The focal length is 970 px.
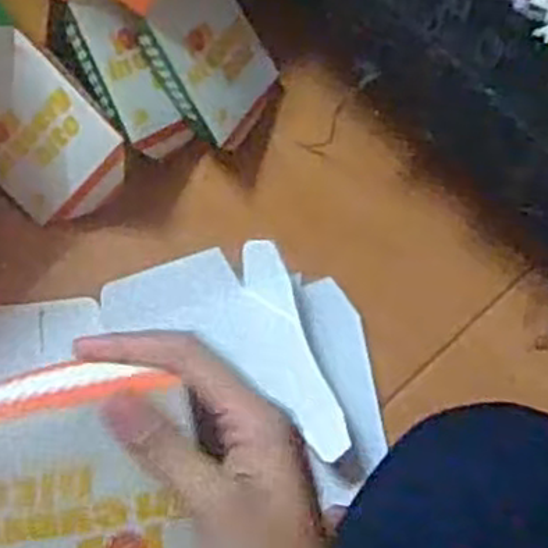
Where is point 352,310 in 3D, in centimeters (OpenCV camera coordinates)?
(5.5, 2.7, 72.7)

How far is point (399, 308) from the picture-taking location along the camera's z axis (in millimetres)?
745

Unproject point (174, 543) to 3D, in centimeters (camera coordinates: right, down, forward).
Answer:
(-4.2, 11.3, 40.6)

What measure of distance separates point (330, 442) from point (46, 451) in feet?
1.038

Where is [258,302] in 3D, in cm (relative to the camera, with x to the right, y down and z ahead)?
(-1.2, 2.0, 69.3)

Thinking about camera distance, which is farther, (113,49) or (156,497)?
(113,49)

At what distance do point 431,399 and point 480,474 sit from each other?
0.285 feet

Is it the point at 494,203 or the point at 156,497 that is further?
the point at 494,203

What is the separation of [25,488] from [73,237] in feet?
1.170

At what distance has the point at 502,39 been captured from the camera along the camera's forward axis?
63.9 cm

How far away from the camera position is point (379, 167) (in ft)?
2.517

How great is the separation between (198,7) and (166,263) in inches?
7.43

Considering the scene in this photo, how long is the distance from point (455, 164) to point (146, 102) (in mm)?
217

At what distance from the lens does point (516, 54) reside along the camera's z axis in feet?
2.090

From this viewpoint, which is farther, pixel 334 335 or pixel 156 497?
pixel 334 335

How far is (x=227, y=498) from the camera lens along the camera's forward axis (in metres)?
0.365

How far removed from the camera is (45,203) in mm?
707

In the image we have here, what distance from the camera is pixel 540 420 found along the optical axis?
649 mm

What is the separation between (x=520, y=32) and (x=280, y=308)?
234 mm

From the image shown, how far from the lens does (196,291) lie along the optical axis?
27.62 inches

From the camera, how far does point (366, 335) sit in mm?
734
